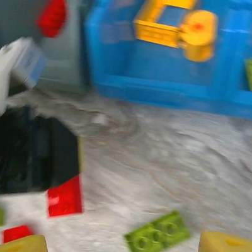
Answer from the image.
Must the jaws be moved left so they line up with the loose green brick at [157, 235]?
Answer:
nope
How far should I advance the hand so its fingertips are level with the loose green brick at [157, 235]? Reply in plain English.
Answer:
Something like 123 mm.
